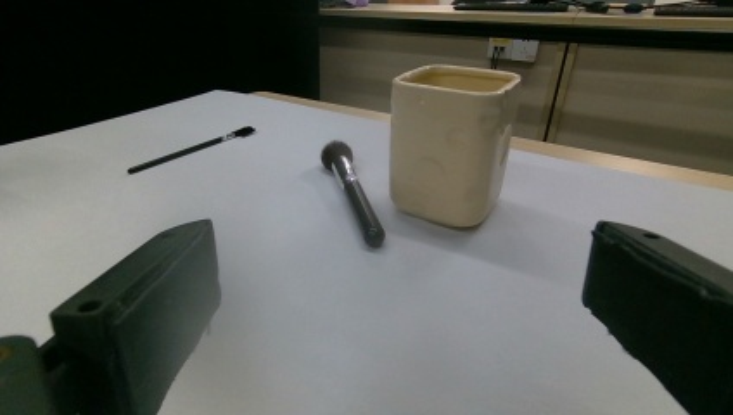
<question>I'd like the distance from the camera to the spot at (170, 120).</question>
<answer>0.551 m</answer>
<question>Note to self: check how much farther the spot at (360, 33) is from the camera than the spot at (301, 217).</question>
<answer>1.338 m</answer>
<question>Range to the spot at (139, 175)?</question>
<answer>0.389 m</answer>
